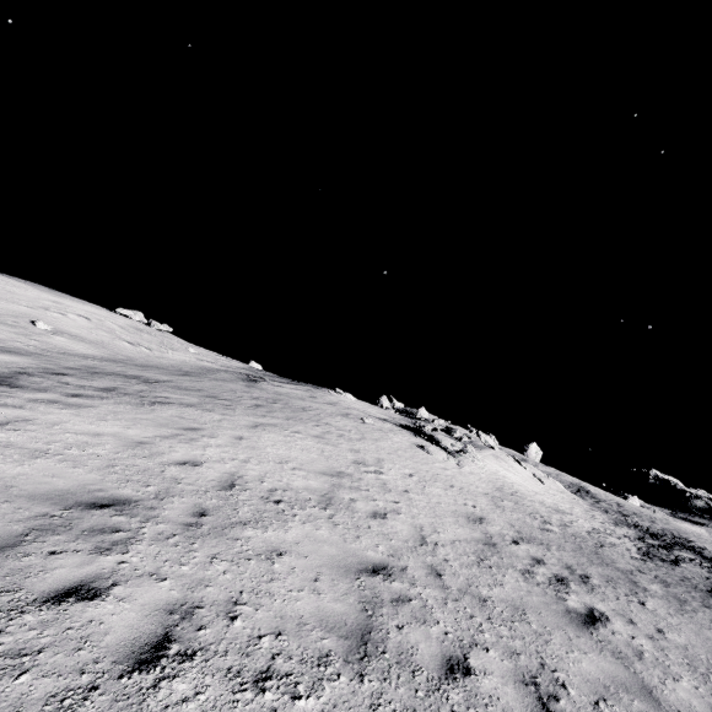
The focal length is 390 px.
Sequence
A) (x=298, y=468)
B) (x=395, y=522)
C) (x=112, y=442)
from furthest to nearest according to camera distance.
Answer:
(x=298, y=468) > (x=395, y=522) > (x=112, y=442)

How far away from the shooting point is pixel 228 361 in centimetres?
2563

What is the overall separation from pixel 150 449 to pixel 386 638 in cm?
578

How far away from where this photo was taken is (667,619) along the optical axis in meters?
8.34

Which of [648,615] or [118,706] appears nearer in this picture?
[118,706]

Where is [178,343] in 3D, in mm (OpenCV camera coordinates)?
(-11097, -770, 24672)

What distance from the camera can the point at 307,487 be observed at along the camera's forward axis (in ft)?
29.1

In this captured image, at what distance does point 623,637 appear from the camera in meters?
6.79

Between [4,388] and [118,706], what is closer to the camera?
[118,706]

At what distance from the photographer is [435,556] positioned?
7.67 metres

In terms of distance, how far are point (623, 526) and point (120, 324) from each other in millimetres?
28261

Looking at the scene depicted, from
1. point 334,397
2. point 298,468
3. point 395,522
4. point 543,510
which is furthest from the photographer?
point 334,397

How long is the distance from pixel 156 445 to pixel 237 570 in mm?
4295

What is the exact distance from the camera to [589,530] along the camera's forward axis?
14888 mm

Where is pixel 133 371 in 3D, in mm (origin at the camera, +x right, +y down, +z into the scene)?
(-8134, 581, 14442)

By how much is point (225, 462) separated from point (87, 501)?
3.20 m

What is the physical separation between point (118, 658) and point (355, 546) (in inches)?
163

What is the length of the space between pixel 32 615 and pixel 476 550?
785 cm

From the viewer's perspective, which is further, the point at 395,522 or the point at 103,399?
the point at 103,399

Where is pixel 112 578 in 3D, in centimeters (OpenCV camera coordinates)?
(-260, 238, 428)

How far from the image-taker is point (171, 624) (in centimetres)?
391

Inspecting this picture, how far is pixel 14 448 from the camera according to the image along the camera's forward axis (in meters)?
6.41

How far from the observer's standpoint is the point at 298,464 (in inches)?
397
